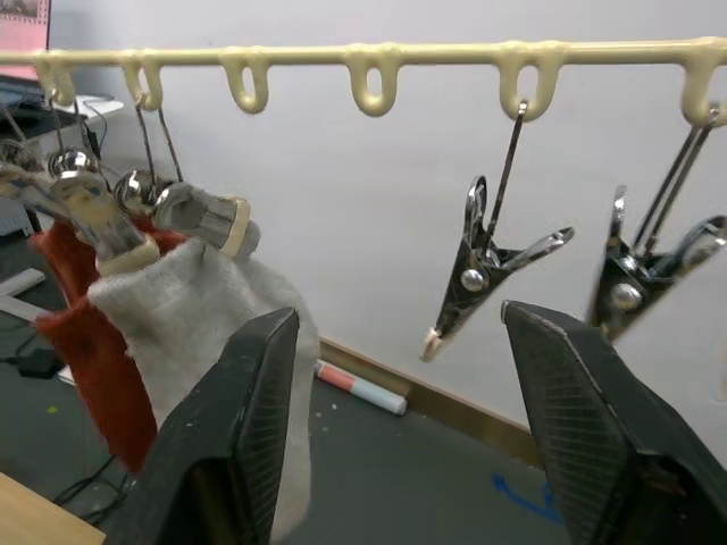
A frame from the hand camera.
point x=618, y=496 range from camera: 63 mm
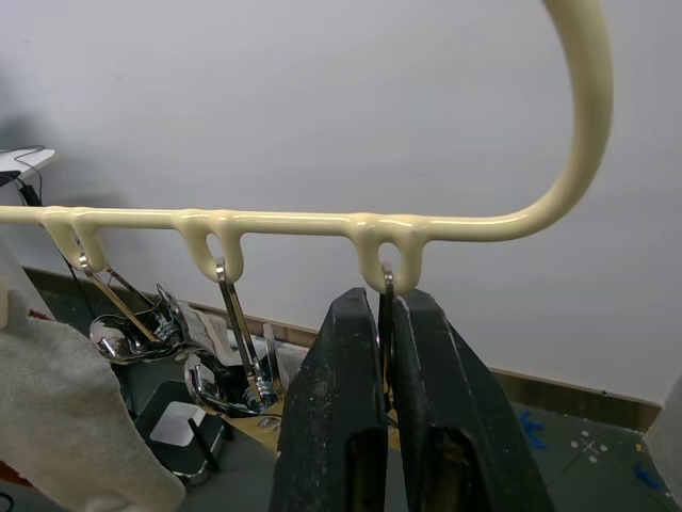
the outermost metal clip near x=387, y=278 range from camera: 96 mm
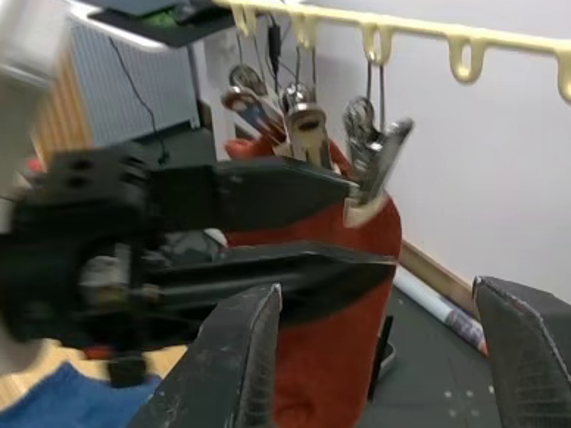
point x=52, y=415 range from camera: 373 mm
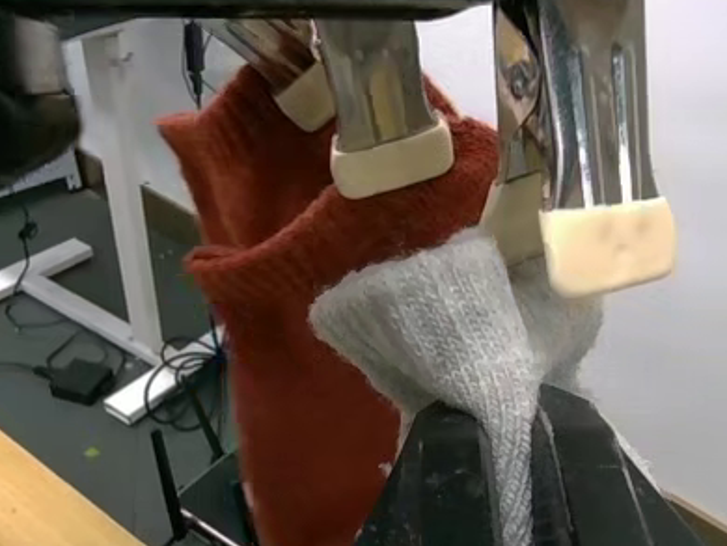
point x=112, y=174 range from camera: 1169 mm
